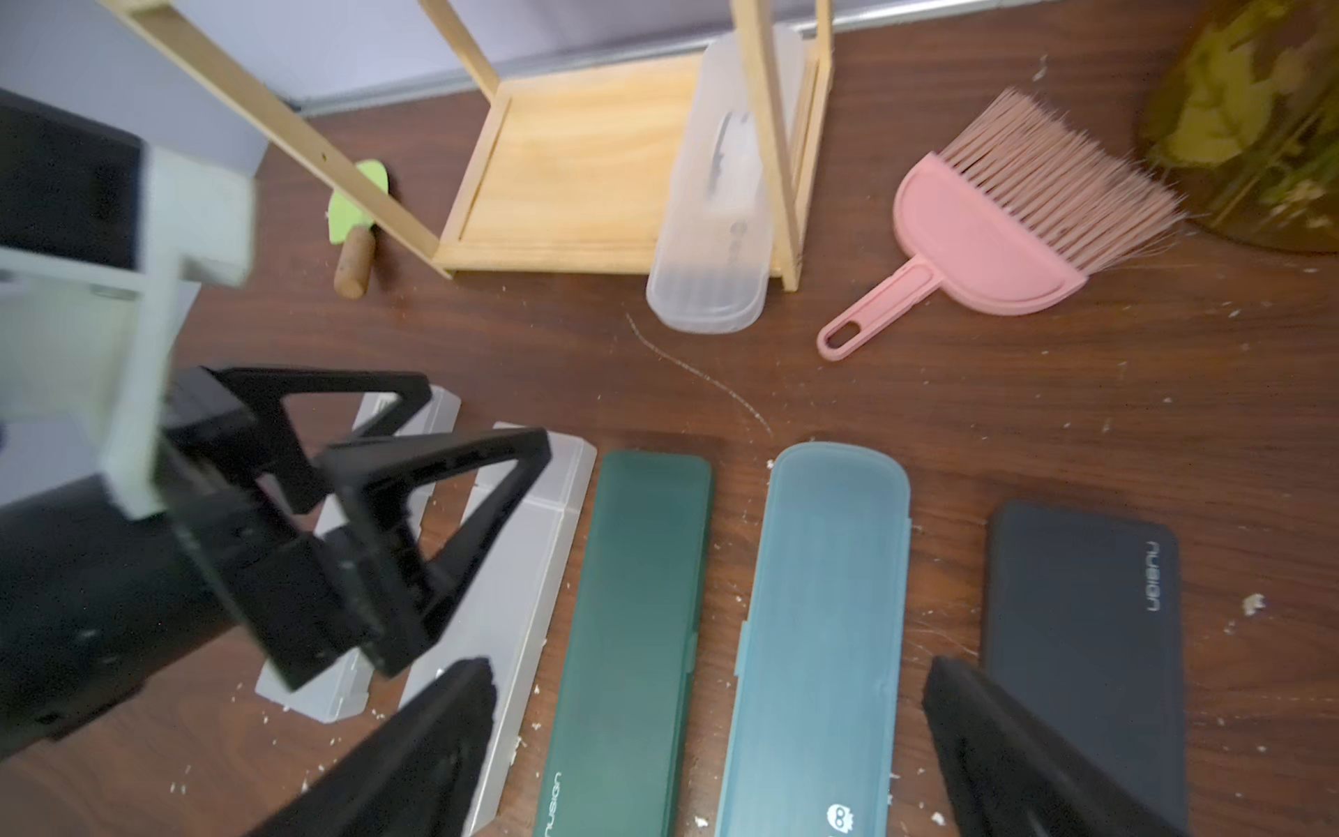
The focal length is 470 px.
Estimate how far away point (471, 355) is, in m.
0.392
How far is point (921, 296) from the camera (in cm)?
29.2
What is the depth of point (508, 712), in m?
0.271
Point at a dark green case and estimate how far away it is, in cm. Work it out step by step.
Pixel: (616, 745)
Edge pixels: (569, 639), (694, 660)
Apparent span = √((694 - 569)² + (660 - 639)²) = 127 px
True span ≈ 7.2 cm
Distance = focal length · true span / apparent span = 470 · 7.2 / 127 = 26.6 cm
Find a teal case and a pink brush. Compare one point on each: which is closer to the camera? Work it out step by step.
Teal case: at (820, 637), depth ≈ 23.9 cm
Pink brush: at (1020, 210), depth ≈ 29.1 cm
Comparison: 23.9 < 29.1
Closer to the camera: teal case
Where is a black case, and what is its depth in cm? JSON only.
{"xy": [1081, 632], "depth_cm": 20.6}
